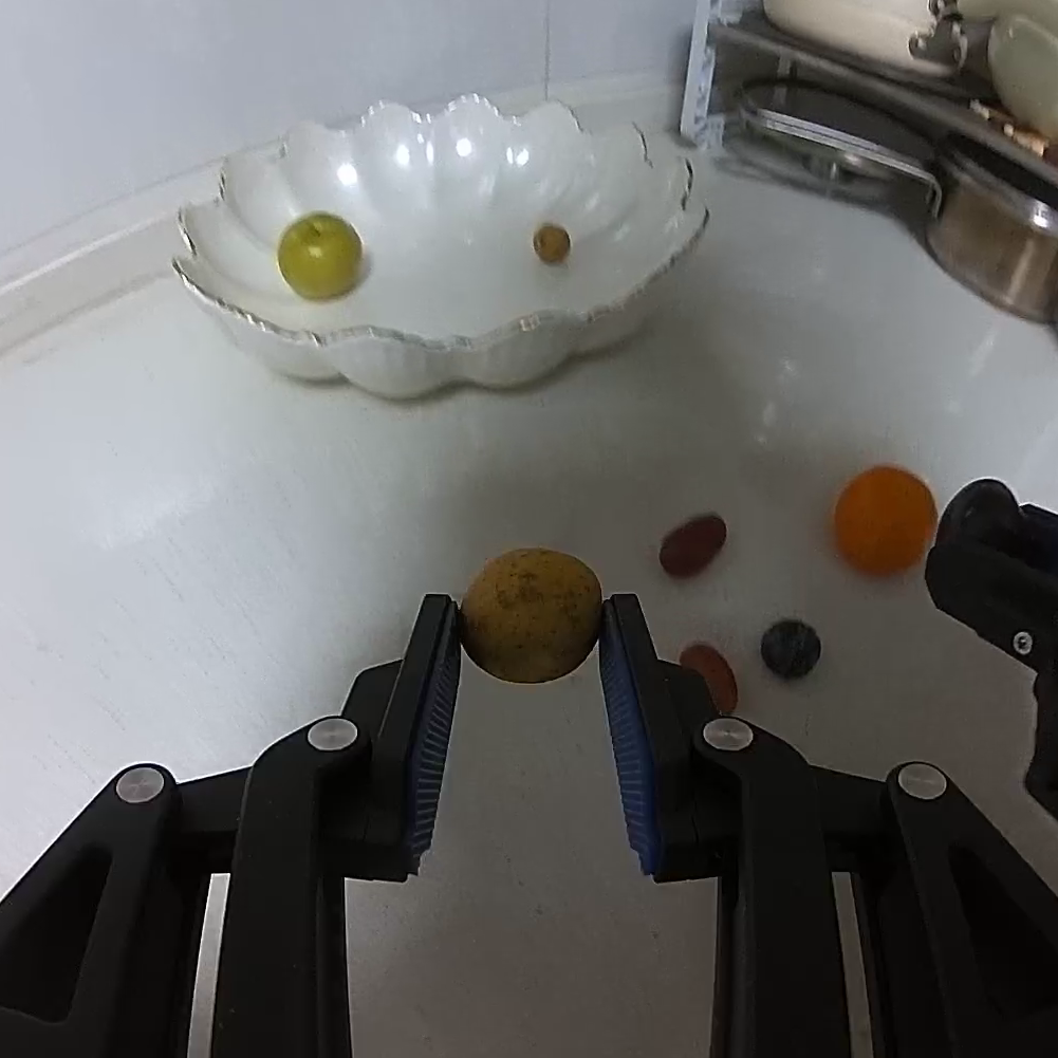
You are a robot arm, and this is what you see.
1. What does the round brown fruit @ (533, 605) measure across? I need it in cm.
The round brown fruit @ (533, 605): about 2.5 cm.
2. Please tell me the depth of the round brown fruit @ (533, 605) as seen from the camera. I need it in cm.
Depth: 11.2 cm.
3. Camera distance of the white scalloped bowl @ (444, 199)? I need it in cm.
Close to 42.4 cm.
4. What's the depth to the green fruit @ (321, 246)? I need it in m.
0.324 m from the camera.
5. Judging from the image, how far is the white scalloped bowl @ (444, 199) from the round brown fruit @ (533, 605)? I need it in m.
Looks like 0.375 m.
